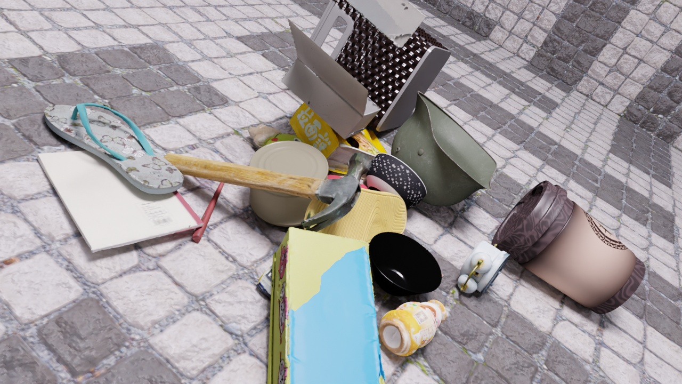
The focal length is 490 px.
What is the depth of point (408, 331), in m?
0.654
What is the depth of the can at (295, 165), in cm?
78.8
